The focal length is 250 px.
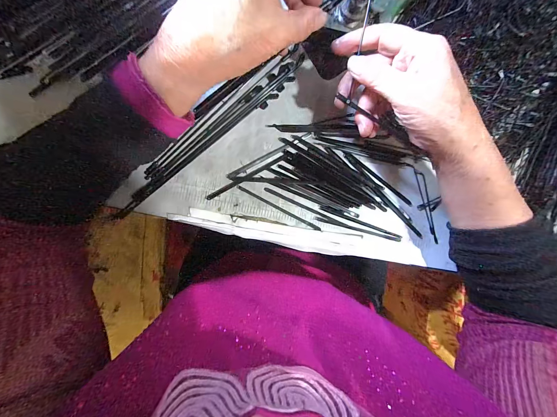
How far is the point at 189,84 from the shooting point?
16.6cm

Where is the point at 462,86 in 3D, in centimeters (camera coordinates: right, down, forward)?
(13.3, -8.8, 18.1)

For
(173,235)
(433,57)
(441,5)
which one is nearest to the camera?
(433,57)

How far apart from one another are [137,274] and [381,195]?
452 mm

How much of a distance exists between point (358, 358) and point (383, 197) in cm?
16.2

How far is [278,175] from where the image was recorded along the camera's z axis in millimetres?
270

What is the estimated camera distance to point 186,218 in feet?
0.87

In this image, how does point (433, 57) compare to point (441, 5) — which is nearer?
point (433, 57)

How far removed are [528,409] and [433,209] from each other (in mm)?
178

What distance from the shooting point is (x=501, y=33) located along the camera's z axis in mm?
257

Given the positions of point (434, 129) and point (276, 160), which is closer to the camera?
point (434, 129)

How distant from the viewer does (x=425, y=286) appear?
1.898 ft

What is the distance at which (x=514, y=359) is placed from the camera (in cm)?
21.1

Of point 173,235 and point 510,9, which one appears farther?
point 173,235

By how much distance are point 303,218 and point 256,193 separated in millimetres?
57

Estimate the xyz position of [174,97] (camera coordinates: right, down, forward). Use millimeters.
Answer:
(-70, -75, 169)

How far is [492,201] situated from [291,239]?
7.10 inches

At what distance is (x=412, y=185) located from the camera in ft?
0.93

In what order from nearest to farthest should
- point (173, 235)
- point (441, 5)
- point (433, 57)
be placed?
point (433, 57), point (441, 5), point (173, 235)

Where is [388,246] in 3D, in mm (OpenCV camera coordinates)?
(124, 43, 284)

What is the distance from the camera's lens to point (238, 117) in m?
0.26

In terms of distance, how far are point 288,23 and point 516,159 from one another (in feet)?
0.98

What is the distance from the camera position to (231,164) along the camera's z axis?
10.42 inches
